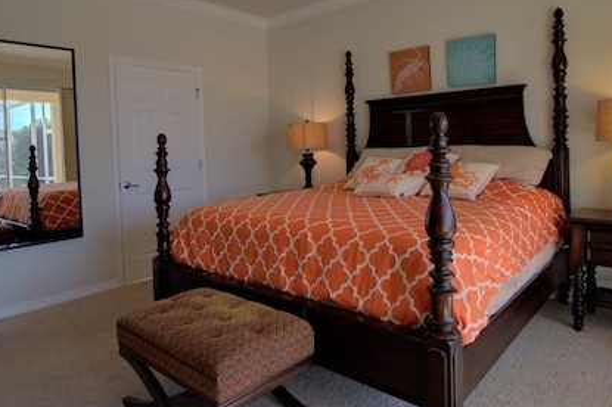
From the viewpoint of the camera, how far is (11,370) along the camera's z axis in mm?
2668

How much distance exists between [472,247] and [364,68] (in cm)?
290

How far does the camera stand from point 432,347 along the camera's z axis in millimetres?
1685

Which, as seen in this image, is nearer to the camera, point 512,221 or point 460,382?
point 460,382

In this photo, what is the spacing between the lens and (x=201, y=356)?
5.51 ft

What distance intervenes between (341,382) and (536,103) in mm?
2518

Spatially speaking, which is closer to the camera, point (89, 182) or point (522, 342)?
point (522, 342)

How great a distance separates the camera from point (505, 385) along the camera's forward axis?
228cm

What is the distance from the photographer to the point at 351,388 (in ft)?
7.63

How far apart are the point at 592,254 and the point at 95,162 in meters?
3.83

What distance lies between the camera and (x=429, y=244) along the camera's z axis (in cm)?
166

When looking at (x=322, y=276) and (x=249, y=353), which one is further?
(x=322, y=276)

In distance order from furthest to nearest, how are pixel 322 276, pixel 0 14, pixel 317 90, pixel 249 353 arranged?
pixel 317 90, pixel 0 14, pixel 322 276, pixel 249 353

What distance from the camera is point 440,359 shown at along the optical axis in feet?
5.47

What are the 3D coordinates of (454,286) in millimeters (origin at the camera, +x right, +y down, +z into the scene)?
(571, 314, 1727)

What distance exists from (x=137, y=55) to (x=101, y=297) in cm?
216

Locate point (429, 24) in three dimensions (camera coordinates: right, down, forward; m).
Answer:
(1.10, -1.59, 3.82)

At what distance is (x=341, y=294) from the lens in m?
2.04

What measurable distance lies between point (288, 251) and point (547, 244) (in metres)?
1.69

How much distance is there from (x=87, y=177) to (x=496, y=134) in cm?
344

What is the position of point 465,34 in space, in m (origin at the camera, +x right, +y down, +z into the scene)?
(1.34, -1.42, 3.62)

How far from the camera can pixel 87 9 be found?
3.77 meters

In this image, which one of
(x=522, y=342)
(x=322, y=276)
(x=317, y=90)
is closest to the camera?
(x=322, y=276)
